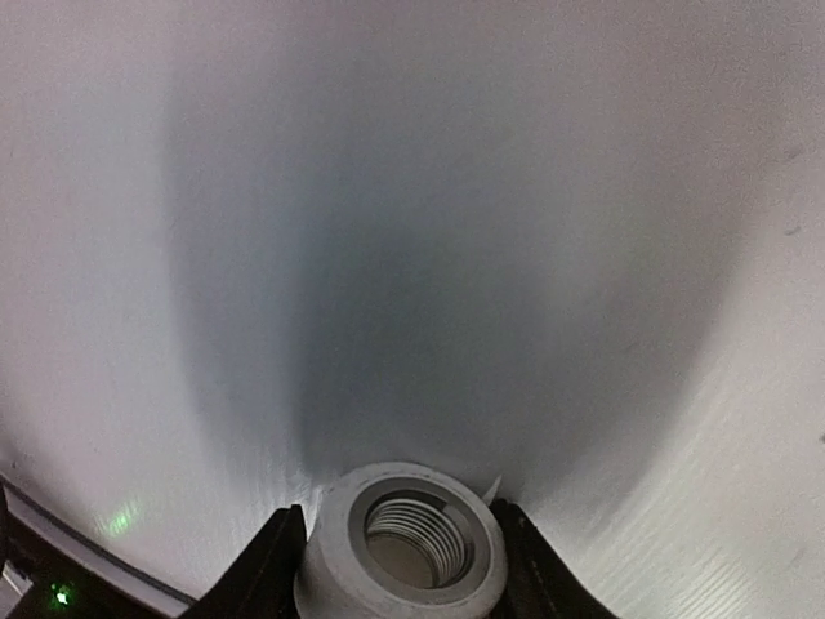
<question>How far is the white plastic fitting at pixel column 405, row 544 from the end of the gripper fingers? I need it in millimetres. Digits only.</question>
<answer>11</answer>
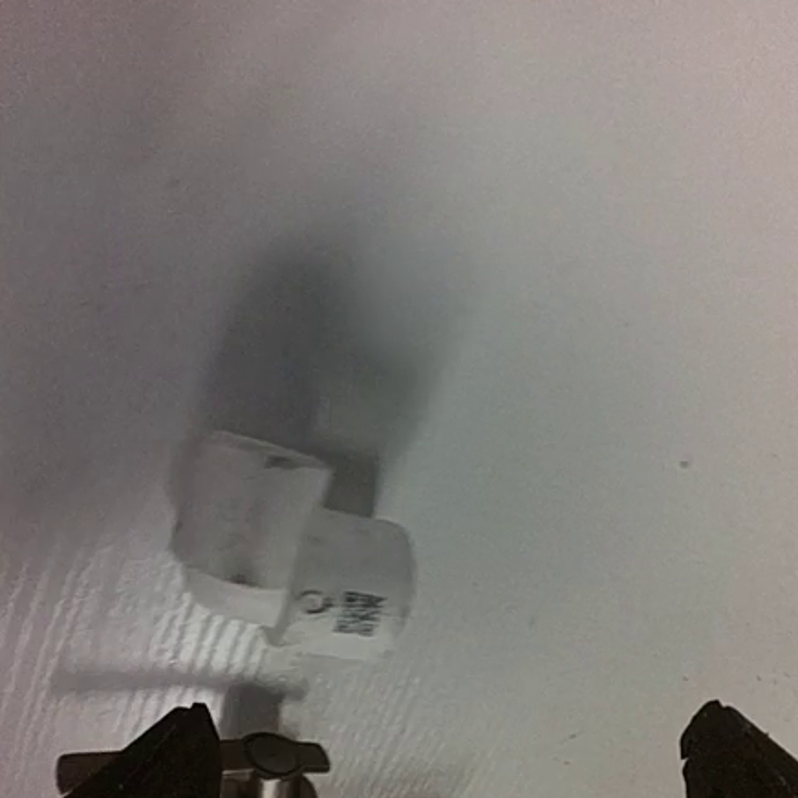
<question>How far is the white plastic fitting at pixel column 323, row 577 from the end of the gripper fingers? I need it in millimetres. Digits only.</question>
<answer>55</answer>
